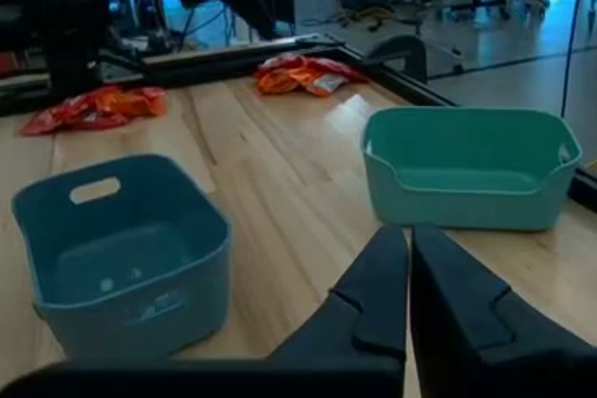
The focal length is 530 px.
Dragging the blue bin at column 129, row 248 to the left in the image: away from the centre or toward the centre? Away from the centre.
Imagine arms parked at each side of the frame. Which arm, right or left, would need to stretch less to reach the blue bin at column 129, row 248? Left.
